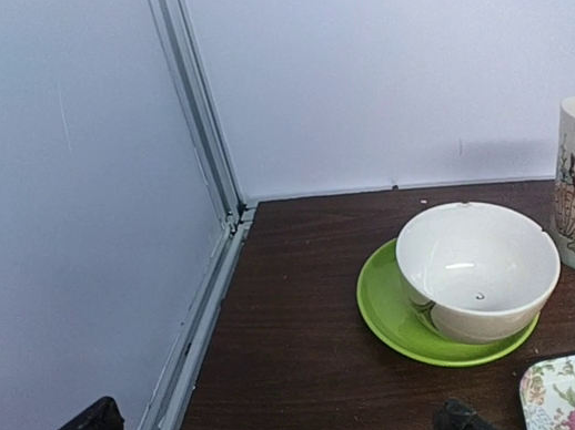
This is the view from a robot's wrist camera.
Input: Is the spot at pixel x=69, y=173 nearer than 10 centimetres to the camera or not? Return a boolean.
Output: False
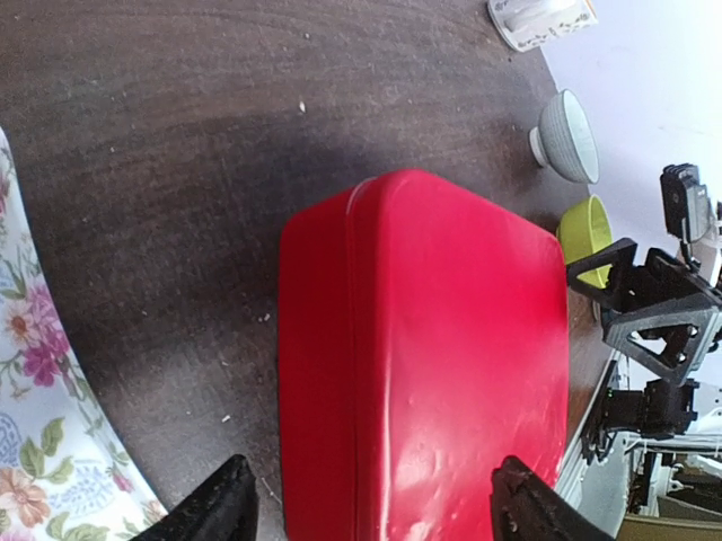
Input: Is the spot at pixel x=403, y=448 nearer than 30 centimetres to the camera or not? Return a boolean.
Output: True
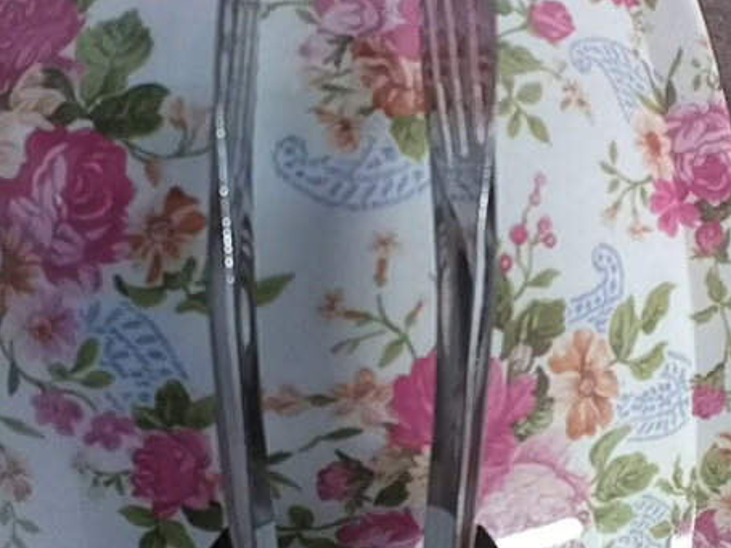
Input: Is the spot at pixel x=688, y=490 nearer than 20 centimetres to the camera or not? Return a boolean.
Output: True
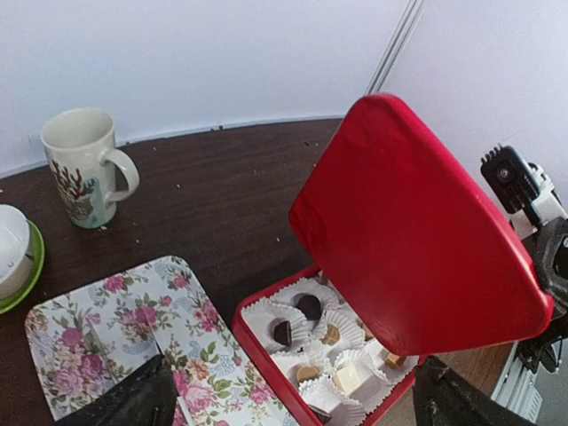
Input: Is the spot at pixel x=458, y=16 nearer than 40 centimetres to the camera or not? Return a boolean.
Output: False
